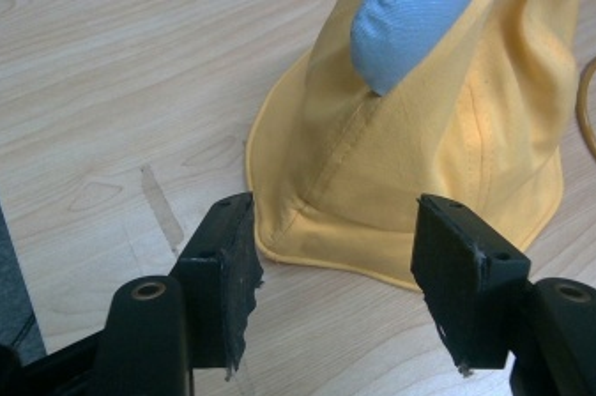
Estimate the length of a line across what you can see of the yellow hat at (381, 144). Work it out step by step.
Actual size ≈ 17.2 cm
Endpoints: (248, 144), (557, 144)
Apparent size = 557 - 248 = 309 px
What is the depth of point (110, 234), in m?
0.218
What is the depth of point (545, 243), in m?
0.234
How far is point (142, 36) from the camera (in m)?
0.271
